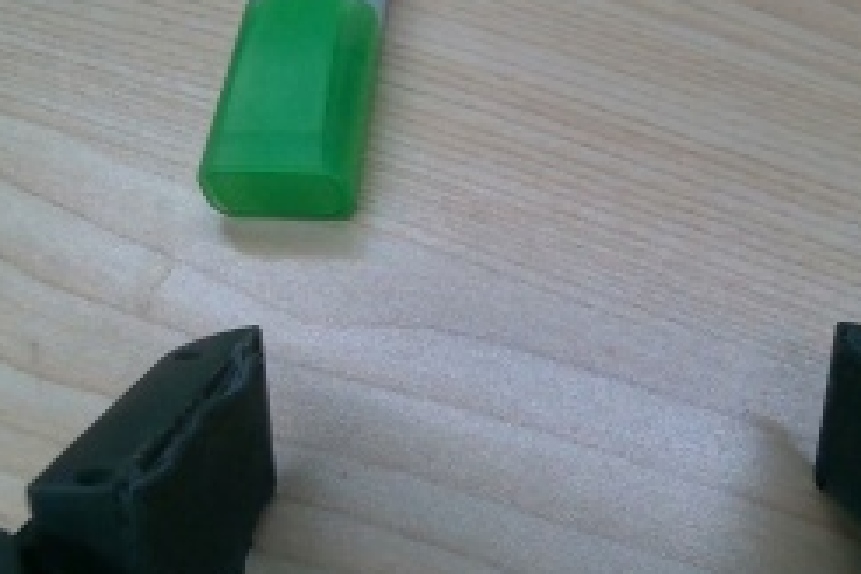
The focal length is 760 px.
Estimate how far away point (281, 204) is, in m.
0.123
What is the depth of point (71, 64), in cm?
14.6
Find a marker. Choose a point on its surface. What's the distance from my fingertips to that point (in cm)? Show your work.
Where the fingertips would meet: pixel (538, 358), depth ≈ 11.2 cm
Marker: pixel (302, 54), depth ≈ 12.5 cm
Ahead = object depth − fingertip depth = 12.5 − 11.2 = 1.3 cm
Right of the fingertips ≈ -3.8 cm
Down from the fingertips ≈ -4.9 cm
Total distance = √(ahead² + right² + down²) = √(1.3² + (-3.8)² + (-4.9)²) = 6.3 cm
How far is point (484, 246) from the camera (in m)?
0.126
